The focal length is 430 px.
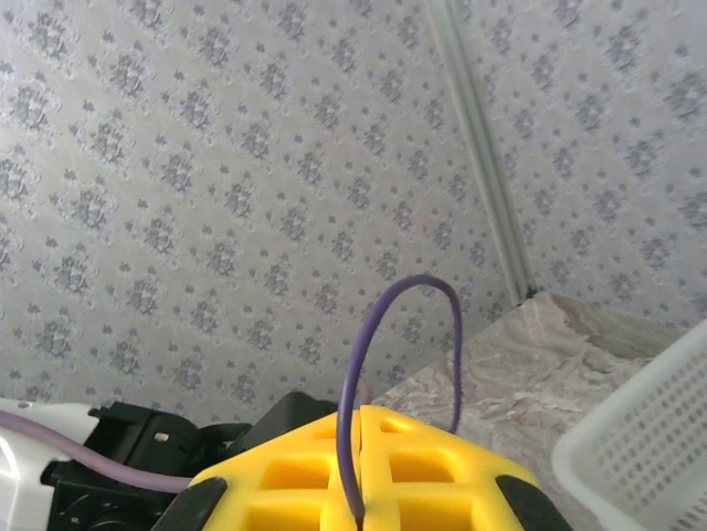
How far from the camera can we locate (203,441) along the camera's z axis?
27.6cm

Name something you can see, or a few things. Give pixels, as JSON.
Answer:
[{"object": "dark cable", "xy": [363, 334]}]

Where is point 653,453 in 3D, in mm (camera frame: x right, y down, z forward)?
(259, 162, 370)

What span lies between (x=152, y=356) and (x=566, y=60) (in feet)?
2.222

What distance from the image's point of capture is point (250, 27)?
57.8 centimetres

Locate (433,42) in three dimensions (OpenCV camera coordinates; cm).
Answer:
(12.5, -35.6, 68.3)

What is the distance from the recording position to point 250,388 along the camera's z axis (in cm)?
66.0

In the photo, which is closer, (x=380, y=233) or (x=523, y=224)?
(x=380, y=233)

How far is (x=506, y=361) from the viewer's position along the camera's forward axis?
24.92 inches

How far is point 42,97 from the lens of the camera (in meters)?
0.503

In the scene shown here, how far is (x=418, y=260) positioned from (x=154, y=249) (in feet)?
1.348

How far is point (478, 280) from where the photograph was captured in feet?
2.612

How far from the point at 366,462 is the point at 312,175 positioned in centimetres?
60.2

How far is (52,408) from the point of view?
9.72 inches

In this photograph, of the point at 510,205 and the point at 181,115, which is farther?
the point at 510,205

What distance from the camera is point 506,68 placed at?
25.04 inches

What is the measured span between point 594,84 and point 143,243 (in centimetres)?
61.1

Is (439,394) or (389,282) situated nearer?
(439,394)
